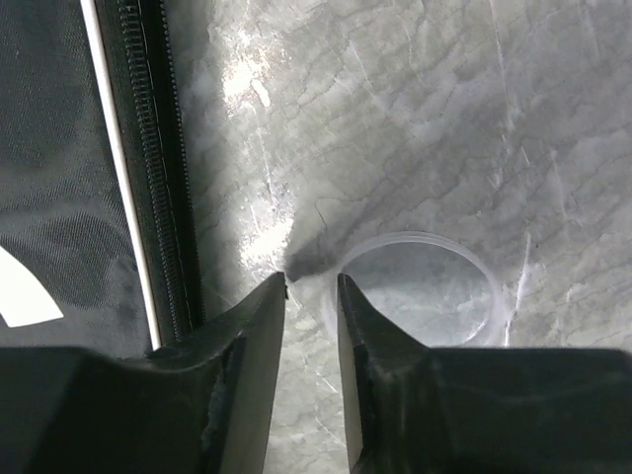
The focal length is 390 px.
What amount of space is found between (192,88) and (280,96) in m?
0.030

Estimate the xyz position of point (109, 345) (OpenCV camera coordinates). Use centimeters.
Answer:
(-8.3, 4.2, 14.8)

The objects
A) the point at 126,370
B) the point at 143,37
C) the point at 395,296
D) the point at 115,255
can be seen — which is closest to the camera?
the point at 126,370

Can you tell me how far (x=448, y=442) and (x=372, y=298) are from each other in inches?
4.97

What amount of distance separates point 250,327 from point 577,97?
0.109 m

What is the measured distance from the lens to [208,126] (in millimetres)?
131

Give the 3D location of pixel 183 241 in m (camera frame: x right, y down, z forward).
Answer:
(-0.050, 0.002, 0.139)

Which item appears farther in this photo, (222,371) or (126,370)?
(222,371)

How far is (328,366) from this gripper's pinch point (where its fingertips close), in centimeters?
5.1

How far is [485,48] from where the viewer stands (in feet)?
0.348

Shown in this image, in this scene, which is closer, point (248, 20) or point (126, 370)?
point (126, 370)

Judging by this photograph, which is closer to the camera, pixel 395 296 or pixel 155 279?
pixel 155 279

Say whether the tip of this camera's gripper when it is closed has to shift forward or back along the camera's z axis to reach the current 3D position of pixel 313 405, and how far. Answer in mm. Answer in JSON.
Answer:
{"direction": "forward", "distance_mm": 44}

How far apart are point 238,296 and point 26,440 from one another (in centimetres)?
13.8

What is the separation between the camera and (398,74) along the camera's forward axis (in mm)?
113

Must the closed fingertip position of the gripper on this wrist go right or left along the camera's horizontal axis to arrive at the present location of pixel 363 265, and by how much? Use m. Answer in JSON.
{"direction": "right", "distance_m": 0.021}

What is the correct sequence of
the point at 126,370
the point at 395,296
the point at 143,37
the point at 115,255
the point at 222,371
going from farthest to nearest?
1. the point at 395,296
2. the point at 115,255
3. the point at 143,37
4. the point at 222,371
5. the point at 126,370

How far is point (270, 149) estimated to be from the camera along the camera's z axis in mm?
131

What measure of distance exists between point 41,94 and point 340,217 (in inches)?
3.75

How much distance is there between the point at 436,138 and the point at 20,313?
6.54 inches

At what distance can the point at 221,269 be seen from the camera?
16.0 centimetres

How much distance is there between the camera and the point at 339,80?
0.117 meters

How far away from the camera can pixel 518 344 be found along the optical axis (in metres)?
0.153

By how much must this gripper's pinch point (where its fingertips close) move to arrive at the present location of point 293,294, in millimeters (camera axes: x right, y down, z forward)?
(-7, 6, 11)

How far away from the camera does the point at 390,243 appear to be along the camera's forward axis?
0.141m

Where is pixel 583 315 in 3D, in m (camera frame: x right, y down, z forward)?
(0.096, 0.030, 0.142)

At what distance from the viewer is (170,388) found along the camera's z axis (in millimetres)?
45
